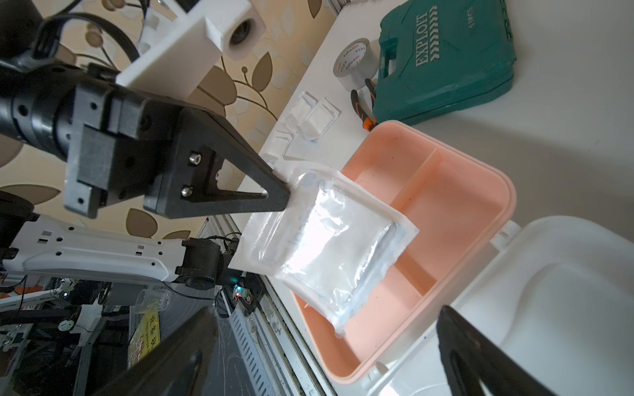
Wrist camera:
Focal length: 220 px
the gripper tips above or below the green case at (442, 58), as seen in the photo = below
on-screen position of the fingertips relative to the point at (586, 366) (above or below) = above
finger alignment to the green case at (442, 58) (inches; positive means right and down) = [6.9, -4.3]
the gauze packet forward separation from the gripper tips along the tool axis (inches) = 2.7
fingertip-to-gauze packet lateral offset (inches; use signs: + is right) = 0.4
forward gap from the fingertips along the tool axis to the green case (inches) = 12.5
